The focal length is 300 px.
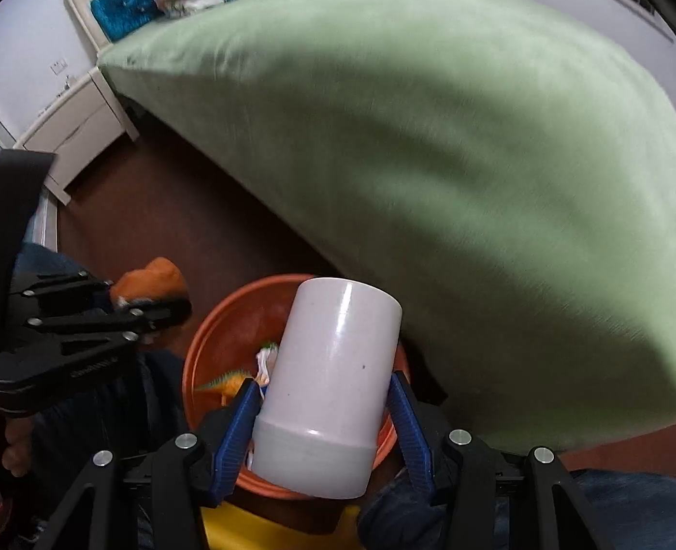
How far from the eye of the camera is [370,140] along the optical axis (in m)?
0.172

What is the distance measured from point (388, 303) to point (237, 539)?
303mm

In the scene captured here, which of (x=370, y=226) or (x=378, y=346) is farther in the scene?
(x=370, y=226)

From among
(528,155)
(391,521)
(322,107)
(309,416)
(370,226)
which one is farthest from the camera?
(391,521)

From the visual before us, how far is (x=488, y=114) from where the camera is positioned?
0.376 ft

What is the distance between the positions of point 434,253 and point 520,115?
9.9 cm

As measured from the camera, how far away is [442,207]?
0.154 metres

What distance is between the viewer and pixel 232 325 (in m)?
0.350

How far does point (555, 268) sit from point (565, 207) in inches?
1.13

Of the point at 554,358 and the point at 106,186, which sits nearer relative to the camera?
the point at 554,358

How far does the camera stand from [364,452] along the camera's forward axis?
86mm

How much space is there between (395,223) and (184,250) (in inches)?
27.44

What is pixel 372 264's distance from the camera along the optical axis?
26.2 cm

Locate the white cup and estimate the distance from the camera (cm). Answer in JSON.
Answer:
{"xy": [328, 394], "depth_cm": 9.1}

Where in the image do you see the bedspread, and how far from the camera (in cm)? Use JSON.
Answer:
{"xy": [466, 143], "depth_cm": 12.9}

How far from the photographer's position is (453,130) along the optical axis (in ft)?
0.428

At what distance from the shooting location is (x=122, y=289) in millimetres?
107

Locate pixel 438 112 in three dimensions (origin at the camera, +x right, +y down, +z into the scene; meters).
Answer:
(0.052, -0.085, 0.132)

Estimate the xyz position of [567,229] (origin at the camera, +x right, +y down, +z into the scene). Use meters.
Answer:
(0.103, -0.024, 0.104)
